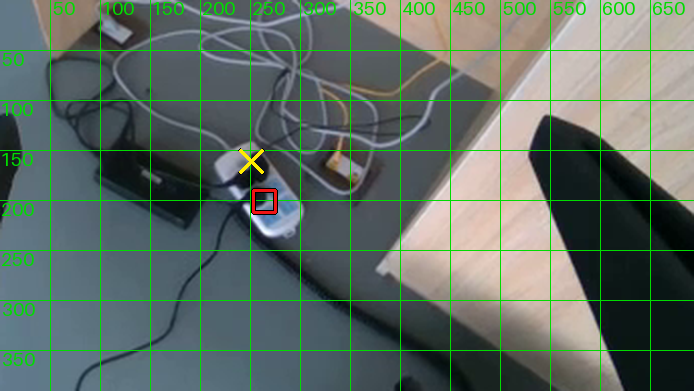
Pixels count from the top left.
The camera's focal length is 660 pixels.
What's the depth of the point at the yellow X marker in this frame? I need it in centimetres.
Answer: 111.1 centimeters.
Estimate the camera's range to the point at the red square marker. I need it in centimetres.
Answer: 110.4 centimeters.
